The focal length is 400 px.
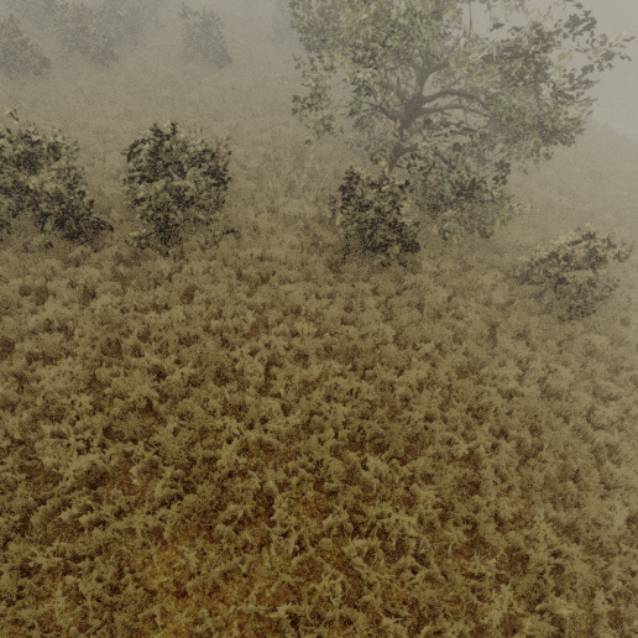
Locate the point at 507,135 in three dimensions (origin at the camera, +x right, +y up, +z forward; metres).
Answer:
(6.89, 6.62, 14.76)

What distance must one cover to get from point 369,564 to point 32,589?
487 centimetres

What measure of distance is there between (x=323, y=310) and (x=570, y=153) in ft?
67.8

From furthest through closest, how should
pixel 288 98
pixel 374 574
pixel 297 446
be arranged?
pixel 288 98
pixel 297 446
pixel 374 574

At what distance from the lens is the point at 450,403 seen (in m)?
8.53

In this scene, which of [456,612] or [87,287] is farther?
[87,287]

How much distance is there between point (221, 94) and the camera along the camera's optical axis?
21.2 m

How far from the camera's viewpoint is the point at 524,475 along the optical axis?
7577mm

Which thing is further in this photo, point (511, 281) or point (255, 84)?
point (255, 84)

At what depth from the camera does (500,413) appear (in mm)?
8349

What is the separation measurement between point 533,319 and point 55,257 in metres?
12.6

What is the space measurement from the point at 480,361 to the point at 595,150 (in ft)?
76.9

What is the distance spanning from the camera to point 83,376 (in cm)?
765

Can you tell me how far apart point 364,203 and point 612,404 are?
786 cm

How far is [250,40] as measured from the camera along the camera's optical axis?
30.9 m

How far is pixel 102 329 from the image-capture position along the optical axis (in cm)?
881

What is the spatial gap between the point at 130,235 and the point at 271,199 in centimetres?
502

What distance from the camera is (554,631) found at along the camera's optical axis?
5.71 m

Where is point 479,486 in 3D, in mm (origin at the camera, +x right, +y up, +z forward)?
(3111, -3266, 7362)

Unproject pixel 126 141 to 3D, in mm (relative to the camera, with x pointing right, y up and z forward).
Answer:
(-6934, 6345, 15059)

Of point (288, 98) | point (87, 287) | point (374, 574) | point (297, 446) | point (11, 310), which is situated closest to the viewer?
point (374, 574)
